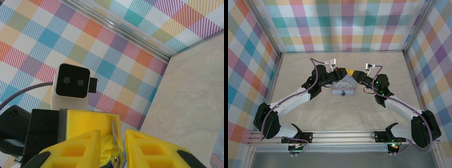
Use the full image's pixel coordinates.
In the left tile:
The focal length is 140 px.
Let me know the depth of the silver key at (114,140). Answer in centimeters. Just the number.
9.7
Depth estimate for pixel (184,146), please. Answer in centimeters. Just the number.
40.3
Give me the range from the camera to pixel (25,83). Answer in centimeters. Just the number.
69.2
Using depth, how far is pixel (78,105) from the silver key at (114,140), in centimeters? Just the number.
9.5
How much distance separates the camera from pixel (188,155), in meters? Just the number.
0.060
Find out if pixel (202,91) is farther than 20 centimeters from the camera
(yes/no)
Yes.
